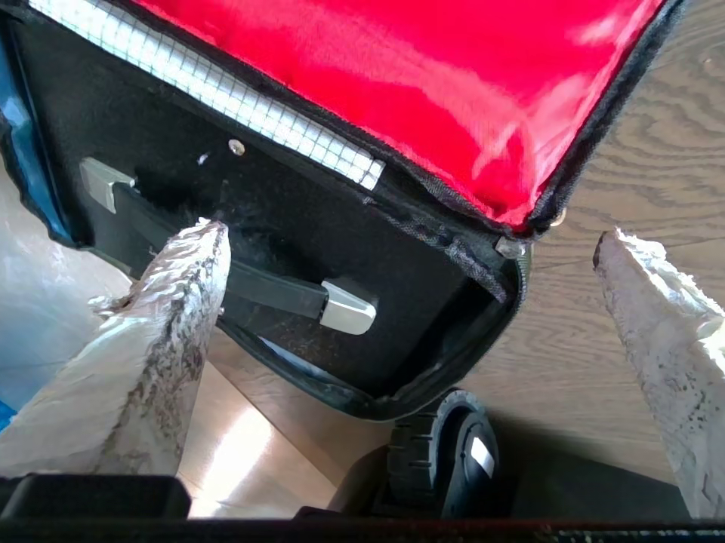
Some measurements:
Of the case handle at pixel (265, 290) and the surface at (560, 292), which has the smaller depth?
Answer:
the case handle at pixel (265, 290)
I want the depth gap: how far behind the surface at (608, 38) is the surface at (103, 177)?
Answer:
7.1 cm
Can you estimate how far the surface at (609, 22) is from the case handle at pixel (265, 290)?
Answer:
20.8 cm
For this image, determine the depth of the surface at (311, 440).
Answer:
76.1 cm
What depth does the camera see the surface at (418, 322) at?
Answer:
26.0 cm
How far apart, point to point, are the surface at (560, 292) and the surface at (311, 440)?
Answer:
50.8 cm
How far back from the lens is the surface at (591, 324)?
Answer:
39.7 cm
